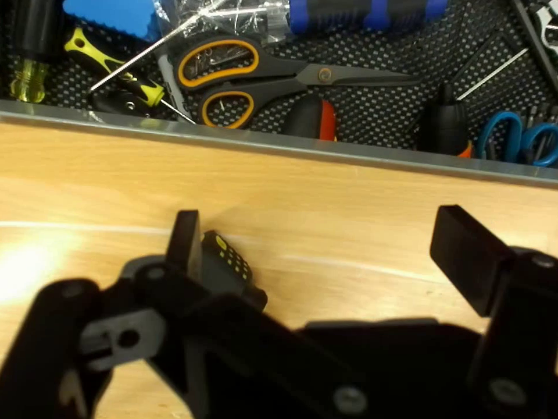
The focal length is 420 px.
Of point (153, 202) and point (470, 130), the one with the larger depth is point (470, 130).
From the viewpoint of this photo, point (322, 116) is 32.6 centimeters away.
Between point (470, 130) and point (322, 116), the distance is 12.6 centimeters.
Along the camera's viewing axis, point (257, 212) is 25.8 centimeters out.
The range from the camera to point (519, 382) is 7.4 centimeters.
